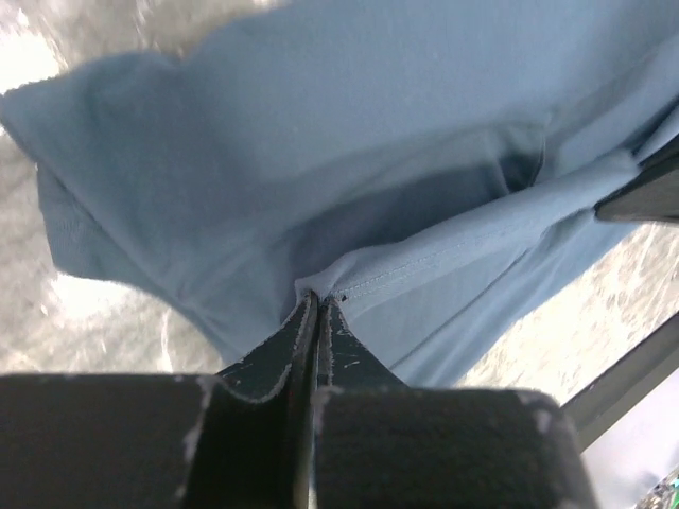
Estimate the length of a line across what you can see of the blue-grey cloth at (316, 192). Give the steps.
Actual size ≈ 26.3 cm
Opposite edges: (39, 192), (610, 192)
Apparent size = 610 - 39 = 571 px
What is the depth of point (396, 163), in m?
0.22
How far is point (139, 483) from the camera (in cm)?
2.9
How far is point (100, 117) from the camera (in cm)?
15.2
